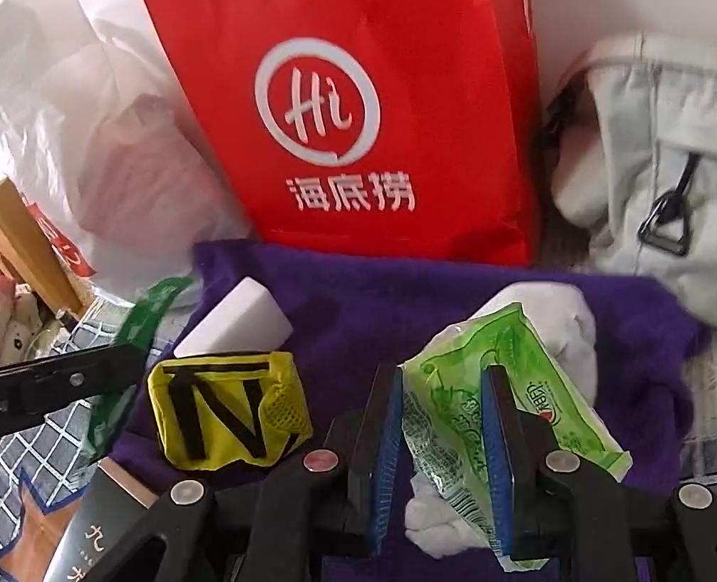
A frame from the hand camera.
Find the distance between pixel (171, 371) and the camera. 26.6 centimetres
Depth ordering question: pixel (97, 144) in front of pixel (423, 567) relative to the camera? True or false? false
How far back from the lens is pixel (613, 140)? 20.7 centimetres
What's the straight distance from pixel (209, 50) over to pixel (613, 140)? 25.7 centimetres
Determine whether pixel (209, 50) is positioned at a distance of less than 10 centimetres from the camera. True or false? false
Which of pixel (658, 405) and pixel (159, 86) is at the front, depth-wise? pixel (658, 405)
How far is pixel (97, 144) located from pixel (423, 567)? 36.4 centimetres
